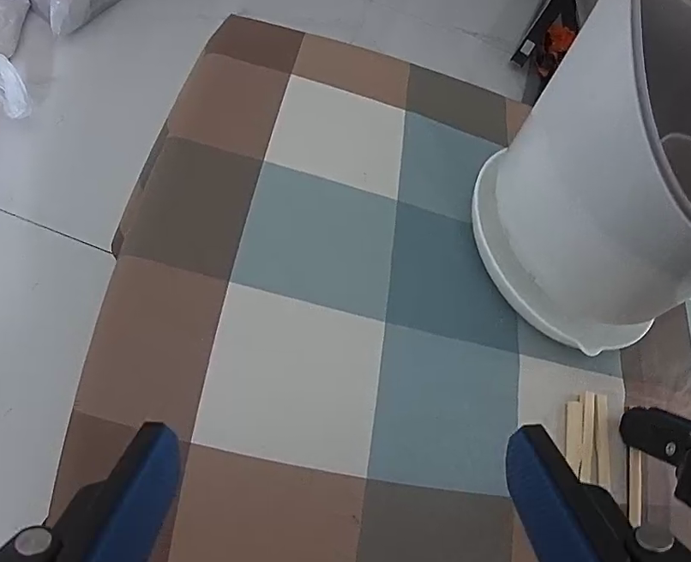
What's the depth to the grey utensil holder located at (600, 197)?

The camera sees the grey utensil holder located at (600, 197) at a depth of 15 centimeters.

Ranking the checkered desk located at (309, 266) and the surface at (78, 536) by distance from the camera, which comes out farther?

Of the checkered desk located at (309, 266) and the surface at (78, 536), the more remote from the camera is the checkered desk located at (309, 266).

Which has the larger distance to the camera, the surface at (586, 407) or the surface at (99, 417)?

Of the two, the surface at (586, 407) and the surface at (99, 417), the farther is the surface at (586, 407).

